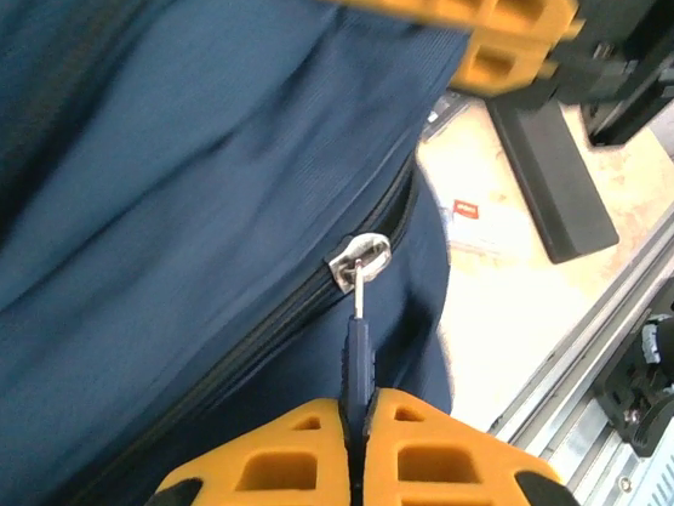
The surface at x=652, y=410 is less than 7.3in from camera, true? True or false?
false
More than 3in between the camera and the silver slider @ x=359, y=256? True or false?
true
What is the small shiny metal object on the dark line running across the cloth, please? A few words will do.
A zipper slider
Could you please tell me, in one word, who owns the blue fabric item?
Unknown
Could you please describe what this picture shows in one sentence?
A gripper with orange fingers holds a thin tool at the metal pull of a zipper on dark blue fabric, with a pale tabletop and some dark equipment in the background.
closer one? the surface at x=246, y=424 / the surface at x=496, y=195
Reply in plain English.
The surface at x=246, y=424 sits closer.
